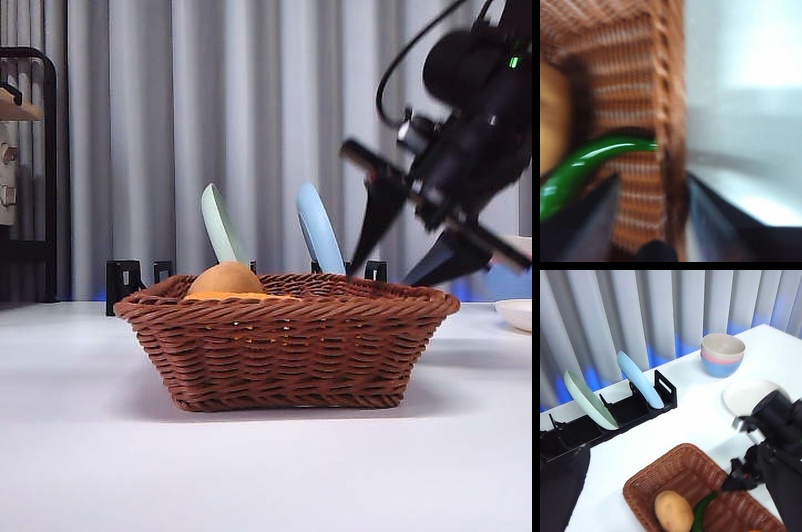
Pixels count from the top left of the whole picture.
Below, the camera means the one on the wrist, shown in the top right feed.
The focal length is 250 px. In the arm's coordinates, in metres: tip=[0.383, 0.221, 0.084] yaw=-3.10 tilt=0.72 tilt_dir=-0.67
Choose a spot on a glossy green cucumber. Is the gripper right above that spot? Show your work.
Glossy green cucumber: at (583, 170)
Where the gripper would land: (695, 170)
Error right in the picture ≈ -0.076 m
Error up in the picture ≈ -0.002 m
Picture right, in the arm's axes = (cos(yaw), sin(yaw)) = (cos(-3.10), sin(-3.10)) = (-0.999, -0.042)
Picture up, in the arm's axes = (-sin(yaw), cos(yaw)) = (0.042, -0.999)
Move = error right · picture right + error up · picture up = -0.076 · (-0.999, -0.042) + (-0.002) · (0.042, -0.999) = (0.076, 0.005) m
Target = tip + move = (0.383, 0.221) + (0.076, 0.005) = (0.459, 0.226) m
Distance to move = √(0.076² + 0.005²) = 0.076 m
Lined up (within 0.02 m)? 0.076 ≥ 0.02, so no
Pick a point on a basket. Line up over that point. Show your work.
Basket: at (637, 82)
Where the gripper would land: (695, 170)
Error right in the picture ≈ -0.039 m
Error up in the picture ≈ 0.067 m
Picture right, in the arm's axes = (cos(yaw), sin(yaw)) = (cos(-3.10), sin(-3.10)) = (-0.999, -0.042)
Picture up, in the arm's axes = (-sin(yaw), cos(yaw)) = (0.042, -0.999)
Move = error right · picture right + error up · picture up = -0.039 · (-0.999, -0.042) + 0.067 · (0.042, -0.999) = (0.042, -0.065) m
Target = tip + move = (0.383, 0.221) + (0.042, -0.065) = (0.425, 0.156) m
Distance to move = √(0.042² + (-0.065)²) = 0.077 m
Lined up to begin with (within 0.02 m)? 0.077 ≥ 0.02, so no
